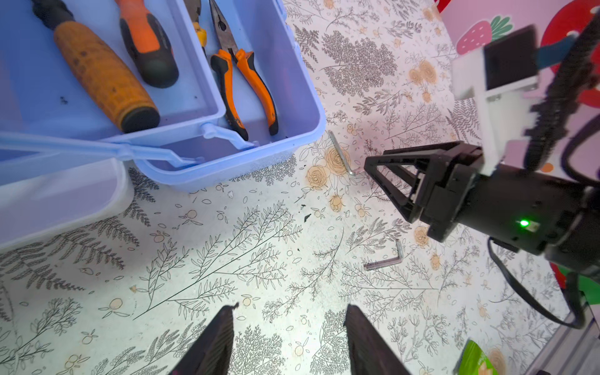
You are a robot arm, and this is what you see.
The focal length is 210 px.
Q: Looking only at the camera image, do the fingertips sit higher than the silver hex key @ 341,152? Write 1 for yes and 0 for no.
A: 0.
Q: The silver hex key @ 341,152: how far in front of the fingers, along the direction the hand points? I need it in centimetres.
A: 21.4 centimetres.
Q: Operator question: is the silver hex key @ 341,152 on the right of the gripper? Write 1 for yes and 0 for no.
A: 1
